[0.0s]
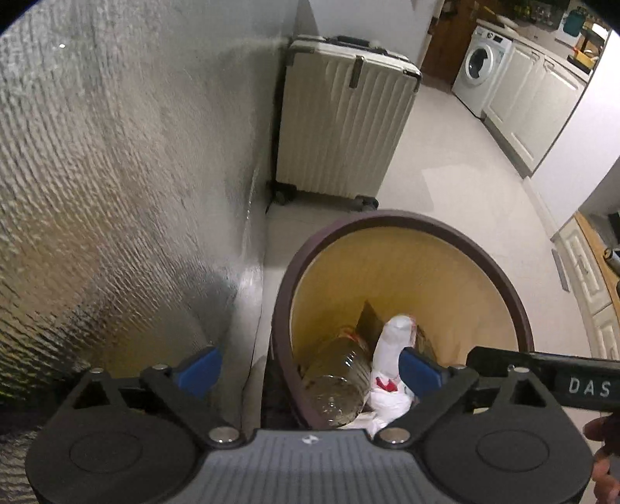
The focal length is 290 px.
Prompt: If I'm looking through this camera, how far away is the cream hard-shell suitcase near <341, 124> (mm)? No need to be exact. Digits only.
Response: 697

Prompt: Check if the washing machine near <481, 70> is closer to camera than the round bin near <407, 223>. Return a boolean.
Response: False

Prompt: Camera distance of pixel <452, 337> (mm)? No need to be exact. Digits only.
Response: 325

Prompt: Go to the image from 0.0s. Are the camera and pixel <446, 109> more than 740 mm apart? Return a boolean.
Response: True

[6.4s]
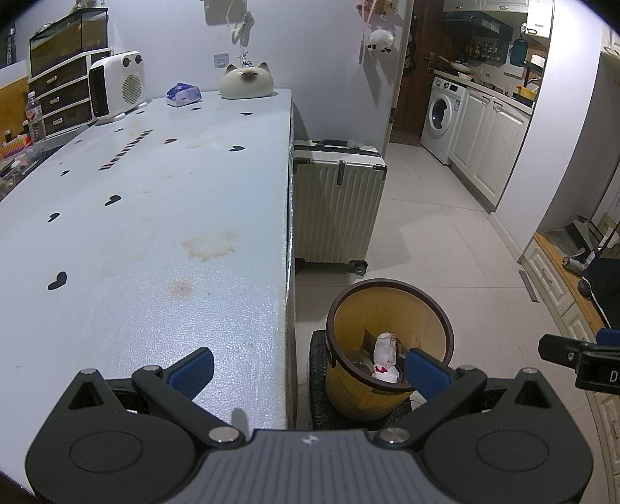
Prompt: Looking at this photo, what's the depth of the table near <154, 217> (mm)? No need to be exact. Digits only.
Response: 302

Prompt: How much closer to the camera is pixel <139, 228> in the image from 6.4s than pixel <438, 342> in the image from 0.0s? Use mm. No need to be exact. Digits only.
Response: 61

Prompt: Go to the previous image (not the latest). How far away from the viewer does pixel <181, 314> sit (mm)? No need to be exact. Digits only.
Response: 196

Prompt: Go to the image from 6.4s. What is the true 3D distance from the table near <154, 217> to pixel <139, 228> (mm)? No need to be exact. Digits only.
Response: 25

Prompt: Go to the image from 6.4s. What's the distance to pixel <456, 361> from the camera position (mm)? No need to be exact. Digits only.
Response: 1033

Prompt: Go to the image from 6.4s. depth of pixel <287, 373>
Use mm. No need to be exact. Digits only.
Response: 191

